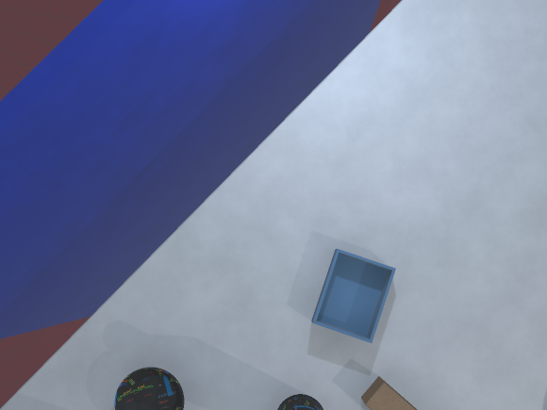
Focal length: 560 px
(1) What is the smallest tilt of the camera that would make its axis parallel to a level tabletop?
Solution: 84 degrees
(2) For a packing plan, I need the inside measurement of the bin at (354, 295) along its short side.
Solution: 7.1 cm
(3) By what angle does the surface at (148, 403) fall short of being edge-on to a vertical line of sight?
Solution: 90 degrees
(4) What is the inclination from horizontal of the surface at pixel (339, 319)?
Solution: 0 degrees
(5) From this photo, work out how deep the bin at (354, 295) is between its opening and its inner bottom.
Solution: 2.9 cm
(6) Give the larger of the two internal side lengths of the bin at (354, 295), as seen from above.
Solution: 9.1 cm
